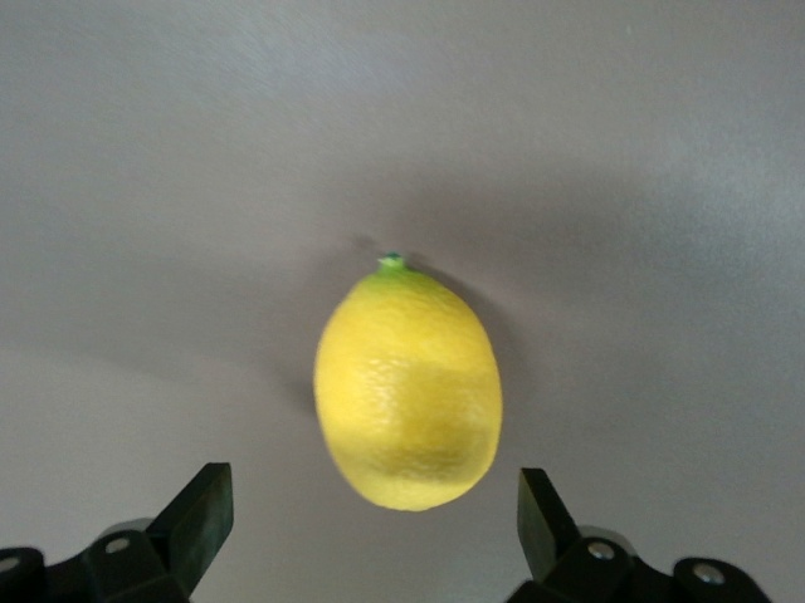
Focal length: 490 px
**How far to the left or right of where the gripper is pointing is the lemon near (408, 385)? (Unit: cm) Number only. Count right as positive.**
1.1

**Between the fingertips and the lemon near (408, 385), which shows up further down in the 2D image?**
the fingertips

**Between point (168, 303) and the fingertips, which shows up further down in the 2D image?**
the fingertips

